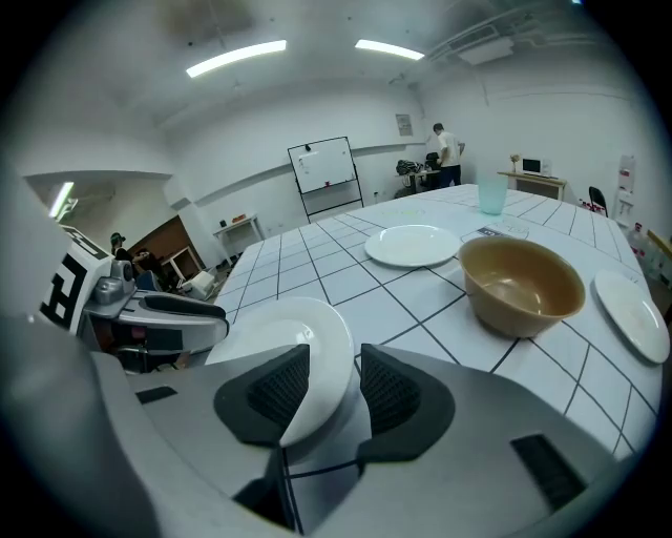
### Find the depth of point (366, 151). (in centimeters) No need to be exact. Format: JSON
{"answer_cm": 303}

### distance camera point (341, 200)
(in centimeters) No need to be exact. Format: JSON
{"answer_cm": 329}

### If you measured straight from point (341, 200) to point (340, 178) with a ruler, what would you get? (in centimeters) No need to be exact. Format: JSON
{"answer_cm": 49}

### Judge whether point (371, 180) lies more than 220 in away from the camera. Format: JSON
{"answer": false}

